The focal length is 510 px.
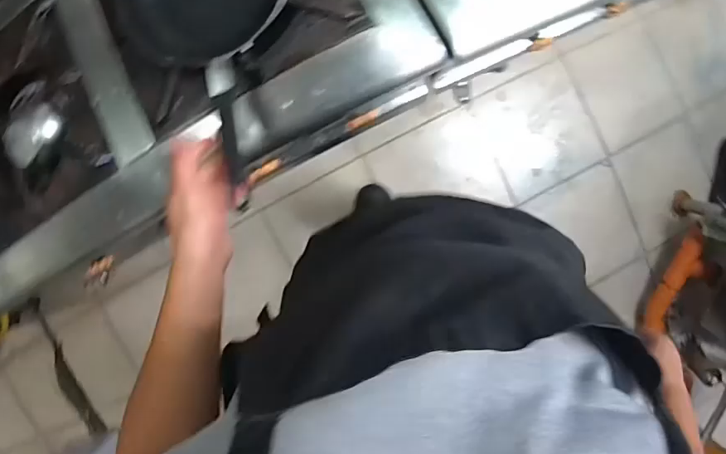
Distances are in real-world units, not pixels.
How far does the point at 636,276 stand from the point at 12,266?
1.455 meters

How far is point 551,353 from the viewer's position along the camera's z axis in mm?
272

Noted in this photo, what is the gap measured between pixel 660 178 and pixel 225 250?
125.3 centimetres

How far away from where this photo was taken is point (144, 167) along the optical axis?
0.590 metres

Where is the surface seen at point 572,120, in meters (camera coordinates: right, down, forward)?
(0.557, -0.283, 1.256)

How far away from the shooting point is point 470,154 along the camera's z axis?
4.206 feet

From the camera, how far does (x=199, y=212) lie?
1.547 feet

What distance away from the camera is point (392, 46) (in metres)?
0.579

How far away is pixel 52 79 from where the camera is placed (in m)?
0.626

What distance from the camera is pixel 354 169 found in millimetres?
1290

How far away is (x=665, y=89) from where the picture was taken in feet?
3.993

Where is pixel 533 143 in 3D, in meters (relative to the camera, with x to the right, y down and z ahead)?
(0.446, -0.218, 1.276)

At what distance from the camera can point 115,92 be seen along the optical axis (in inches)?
22.38

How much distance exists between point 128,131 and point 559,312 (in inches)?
21.07

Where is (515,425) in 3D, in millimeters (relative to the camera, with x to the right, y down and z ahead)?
(74, 95, 225)
